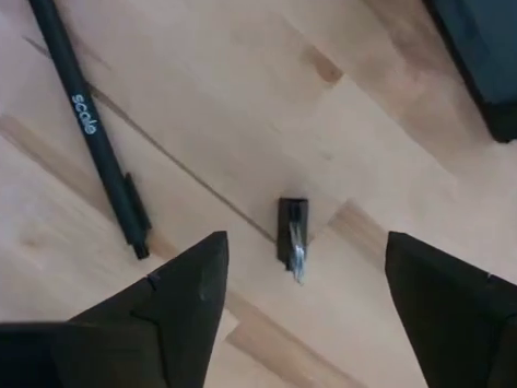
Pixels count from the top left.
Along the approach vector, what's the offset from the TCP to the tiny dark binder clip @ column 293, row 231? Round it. 6 centimeters.
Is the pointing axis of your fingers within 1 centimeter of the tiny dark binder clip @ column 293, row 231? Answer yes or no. No.
